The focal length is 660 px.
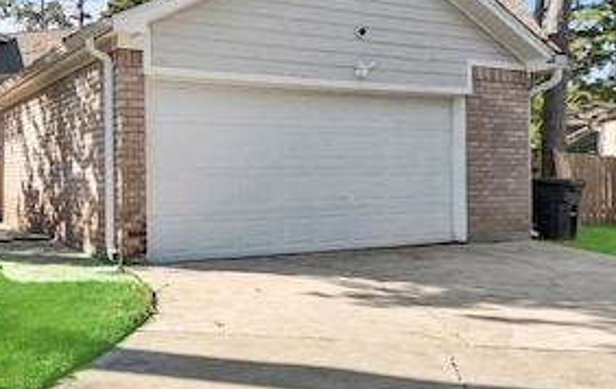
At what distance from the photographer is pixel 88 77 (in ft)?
27.9

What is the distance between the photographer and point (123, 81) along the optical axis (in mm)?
7648

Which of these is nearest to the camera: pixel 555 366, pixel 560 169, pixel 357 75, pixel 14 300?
pixel 555 366

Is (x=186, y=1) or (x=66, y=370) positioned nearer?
(x=66, y=370)

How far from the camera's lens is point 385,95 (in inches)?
401

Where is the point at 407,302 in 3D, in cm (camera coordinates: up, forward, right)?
(-98, 656, 86)

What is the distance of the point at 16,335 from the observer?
4.50 meters

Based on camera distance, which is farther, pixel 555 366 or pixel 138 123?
pixel 138 123

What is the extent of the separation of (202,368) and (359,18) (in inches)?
265

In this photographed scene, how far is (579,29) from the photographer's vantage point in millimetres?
29342

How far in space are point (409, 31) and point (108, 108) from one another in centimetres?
483

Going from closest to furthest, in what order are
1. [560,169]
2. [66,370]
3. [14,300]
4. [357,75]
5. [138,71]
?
[66,370], [14,300], [138,71], [357,75], [560,169]

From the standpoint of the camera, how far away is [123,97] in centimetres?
766

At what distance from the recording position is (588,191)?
16.5 meters

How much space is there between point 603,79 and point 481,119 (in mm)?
21913

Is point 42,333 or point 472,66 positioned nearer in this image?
point 42,333

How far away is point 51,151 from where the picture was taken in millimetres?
10136

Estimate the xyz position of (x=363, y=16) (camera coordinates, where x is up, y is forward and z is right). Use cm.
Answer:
(261, 975, 76)

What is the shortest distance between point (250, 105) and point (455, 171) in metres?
3.71

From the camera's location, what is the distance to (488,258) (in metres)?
9.56

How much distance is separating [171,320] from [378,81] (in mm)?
5663

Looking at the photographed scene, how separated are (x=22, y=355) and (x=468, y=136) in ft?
27.5

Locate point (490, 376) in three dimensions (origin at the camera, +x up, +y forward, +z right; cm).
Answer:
(-108, 441, 105)
